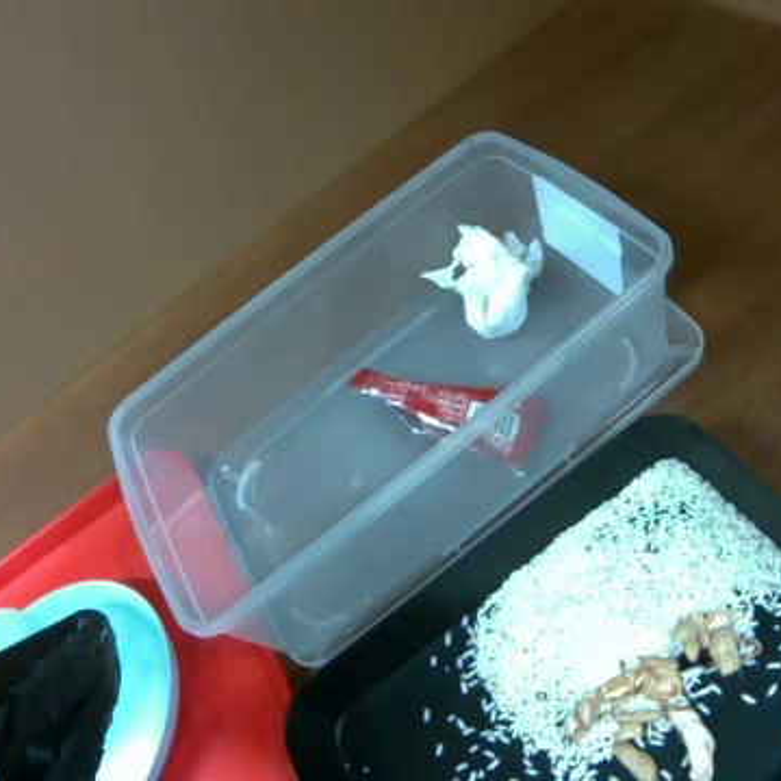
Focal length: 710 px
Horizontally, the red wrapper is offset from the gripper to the left.
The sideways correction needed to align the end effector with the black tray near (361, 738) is 5.1 cm to the left.
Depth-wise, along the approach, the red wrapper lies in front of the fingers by 33.9 cm.
